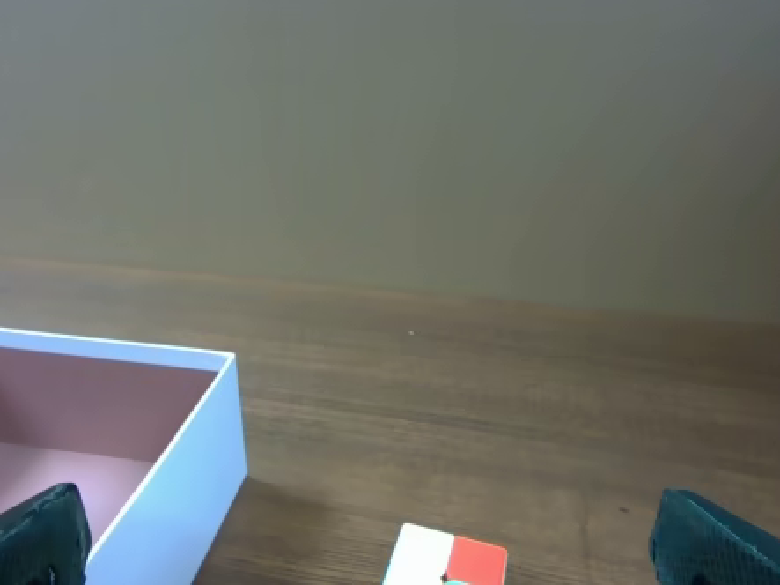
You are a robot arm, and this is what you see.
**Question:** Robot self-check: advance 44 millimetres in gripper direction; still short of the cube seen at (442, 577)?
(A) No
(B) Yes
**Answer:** B

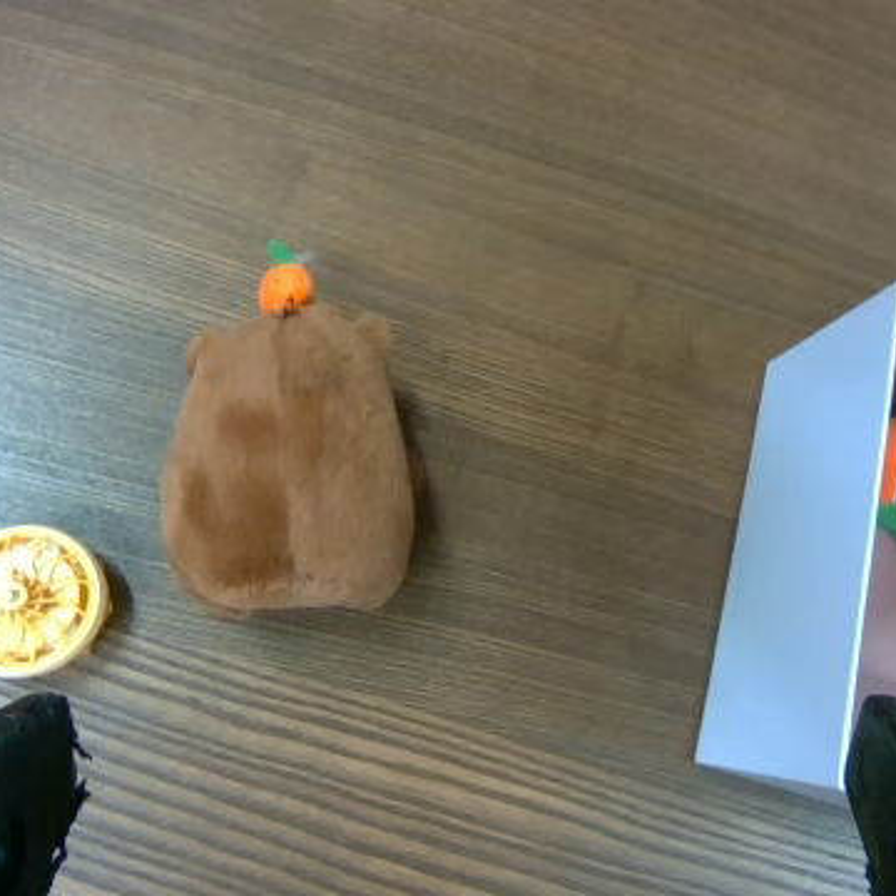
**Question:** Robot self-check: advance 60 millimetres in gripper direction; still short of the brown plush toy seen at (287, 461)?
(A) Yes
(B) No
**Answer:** A

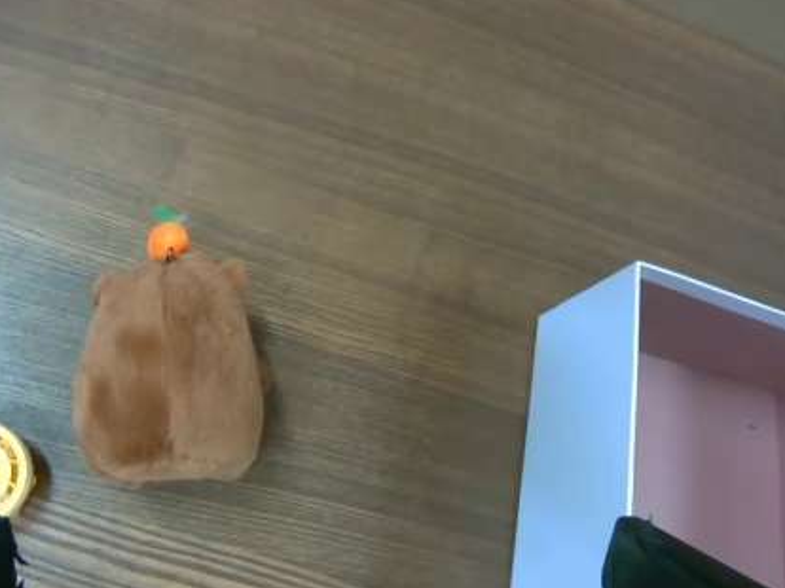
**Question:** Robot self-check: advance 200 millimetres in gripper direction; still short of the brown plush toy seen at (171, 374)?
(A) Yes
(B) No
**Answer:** B

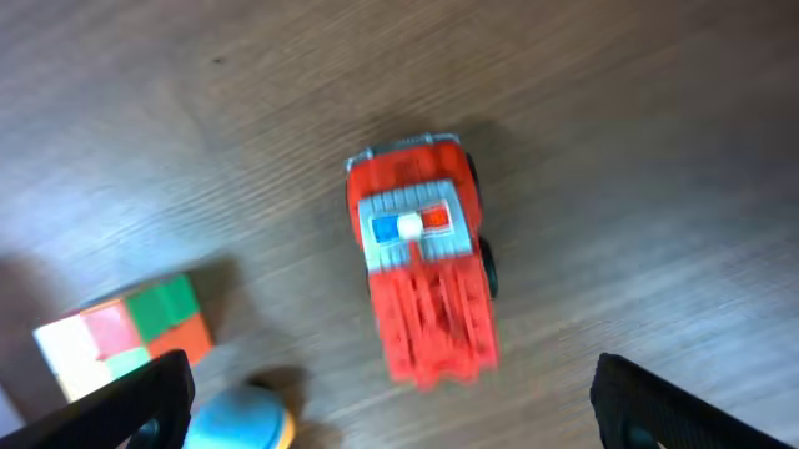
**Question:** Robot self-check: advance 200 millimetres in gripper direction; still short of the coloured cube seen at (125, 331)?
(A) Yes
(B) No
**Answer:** B

